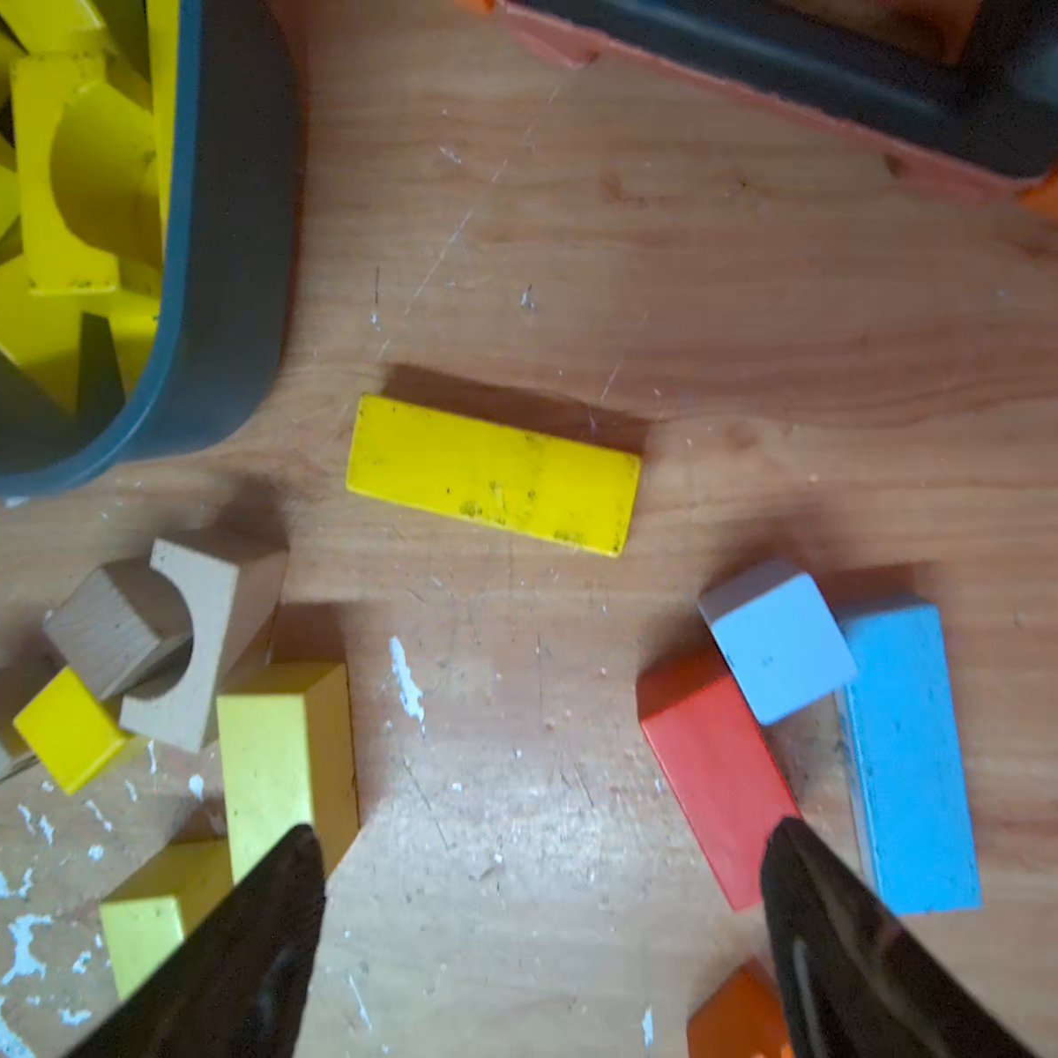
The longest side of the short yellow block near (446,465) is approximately 4 inches.
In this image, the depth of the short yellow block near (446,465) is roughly 7 inches.
